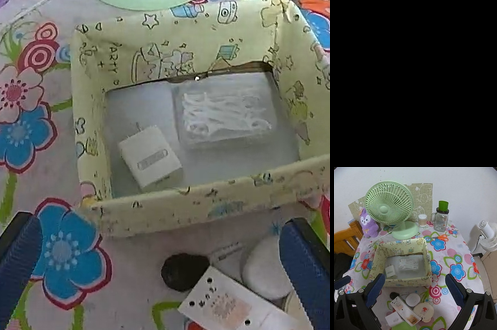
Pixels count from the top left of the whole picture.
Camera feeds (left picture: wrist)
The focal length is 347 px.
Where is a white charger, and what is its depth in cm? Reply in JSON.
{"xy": [152, 159], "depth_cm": 28.2}
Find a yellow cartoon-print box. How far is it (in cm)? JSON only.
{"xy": [200, 205], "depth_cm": 21.8}
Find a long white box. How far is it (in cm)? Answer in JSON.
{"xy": [247, 320], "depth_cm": 22.6}
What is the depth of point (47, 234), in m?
0.284
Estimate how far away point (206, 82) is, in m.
0.347
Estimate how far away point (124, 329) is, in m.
0.245
